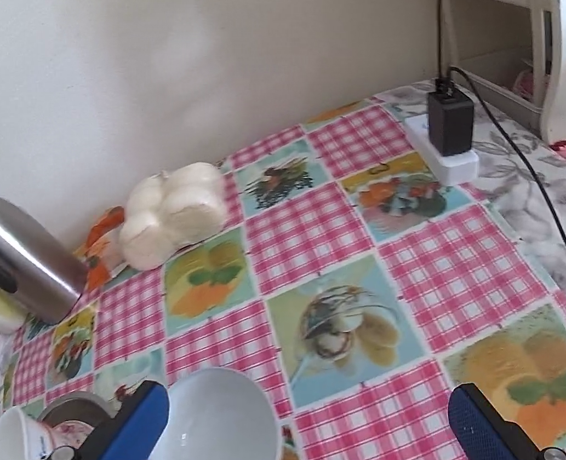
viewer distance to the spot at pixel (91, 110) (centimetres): 47.2
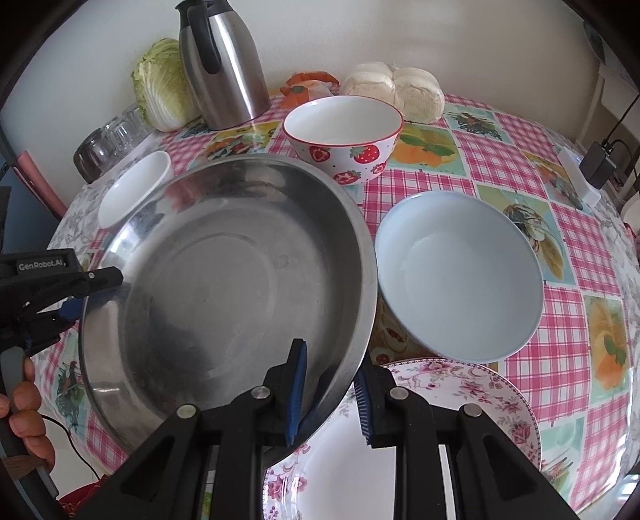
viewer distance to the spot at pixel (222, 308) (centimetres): 15.7
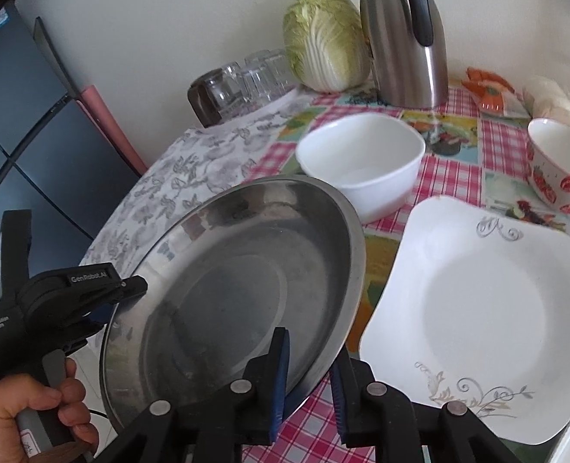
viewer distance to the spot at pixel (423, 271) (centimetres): 18.1
